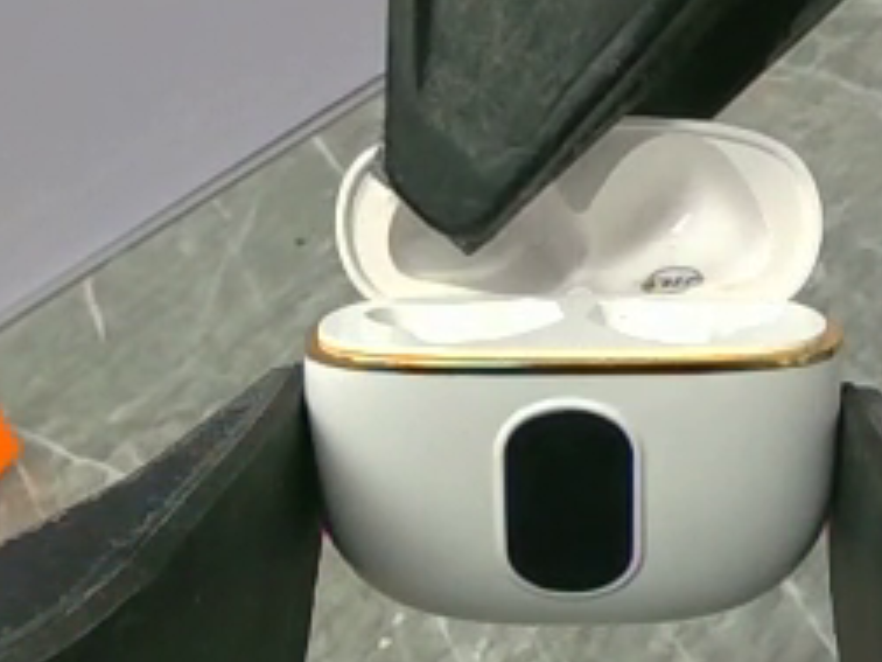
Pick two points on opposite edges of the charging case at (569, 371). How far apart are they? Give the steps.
Real size: about 5.1 cm
Opposite edges: (306, 371), (838, 371)
Apparent size = 838 - 306 = 532 px
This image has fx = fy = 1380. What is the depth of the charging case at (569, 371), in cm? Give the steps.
Depth = focal length * real size / apparent size = 1380 * 5.1 / 532 = 13.2 cm
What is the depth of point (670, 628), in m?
0.435
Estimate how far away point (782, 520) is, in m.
0.133
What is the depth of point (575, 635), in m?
0.443
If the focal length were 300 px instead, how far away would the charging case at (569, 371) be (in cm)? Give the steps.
Depth = focal length * real size / apparent size = 300 * 5.1 / 532 = 2.9 cm
